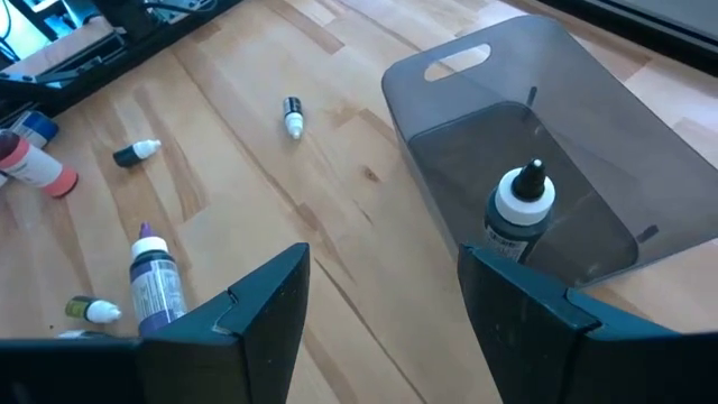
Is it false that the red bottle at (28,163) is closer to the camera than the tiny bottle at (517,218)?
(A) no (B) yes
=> B
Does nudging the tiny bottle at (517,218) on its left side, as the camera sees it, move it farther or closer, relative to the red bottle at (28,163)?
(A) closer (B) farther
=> B
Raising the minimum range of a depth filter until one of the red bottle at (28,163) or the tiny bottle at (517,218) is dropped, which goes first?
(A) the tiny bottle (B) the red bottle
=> A
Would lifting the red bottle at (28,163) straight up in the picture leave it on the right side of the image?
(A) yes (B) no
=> B
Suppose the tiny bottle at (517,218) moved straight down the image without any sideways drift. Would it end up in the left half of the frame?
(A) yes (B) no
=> B
